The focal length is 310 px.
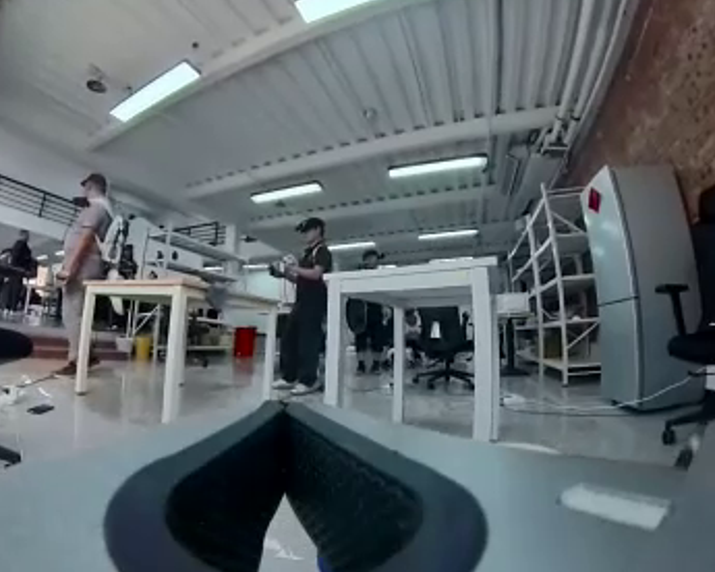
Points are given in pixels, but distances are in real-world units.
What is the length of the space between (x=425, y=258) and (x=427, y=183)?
5.355 ft

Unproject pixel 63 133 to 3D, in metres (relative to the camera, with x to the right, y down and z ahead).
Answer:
(-3.478, -1.821, 2.442)

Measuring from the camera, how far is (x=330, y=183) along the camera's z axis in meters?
4.675

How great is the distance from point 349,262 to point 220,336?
264.6 cm

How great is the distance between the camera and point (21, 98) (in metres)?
1.793

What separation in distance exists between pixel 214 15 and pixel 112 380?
3015 millimetres

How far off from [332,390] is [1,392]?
1.718m

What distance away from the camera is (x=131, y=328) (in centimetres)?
362.4

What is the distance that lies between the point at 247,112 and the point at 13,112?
110.76 inches

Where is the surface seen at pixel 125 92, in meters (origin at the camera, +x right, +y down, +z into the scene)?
(-2.280, -1.980, 2.244)

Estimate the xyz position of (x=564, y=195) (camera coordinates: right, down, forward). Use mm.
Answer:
(2175, -860, 3034)

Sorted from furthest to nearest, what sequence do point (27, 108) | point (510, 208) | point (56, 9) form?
point (510, 208)
point (27, 108)
point (56, 9)

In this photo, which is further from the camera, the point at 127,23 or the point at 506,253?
the point at 506,253

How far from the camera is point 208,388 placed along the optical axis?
228.7cm

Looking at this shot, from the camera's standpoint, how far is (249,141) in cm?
348.8

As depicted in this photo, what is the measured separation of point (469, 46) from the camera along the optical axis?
226.4 centimetres

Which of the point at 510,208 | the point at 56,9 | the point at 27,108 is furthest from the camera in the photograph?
the point at 510,208

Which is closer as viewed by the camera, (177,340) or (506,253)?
(177,340)

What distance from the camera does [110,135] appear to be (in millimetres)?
2659

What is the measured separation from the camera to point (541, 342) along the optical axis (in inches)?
147.10

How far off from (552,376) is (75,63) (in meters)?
5.859

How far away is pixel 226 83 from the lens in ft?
8.052
